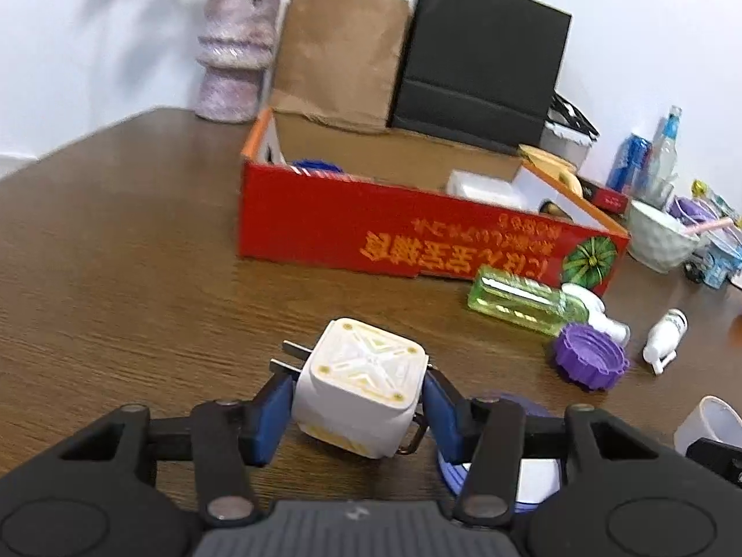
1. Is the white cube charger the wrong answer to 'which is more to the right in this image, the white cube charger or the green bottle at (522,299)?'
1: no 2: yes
2
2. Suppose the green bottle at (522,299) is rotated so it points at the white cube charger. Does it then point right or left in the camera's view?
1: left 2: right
1
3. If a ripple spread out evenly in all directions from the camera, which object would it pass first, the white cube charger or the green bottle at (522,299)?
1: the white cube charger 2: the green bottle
1
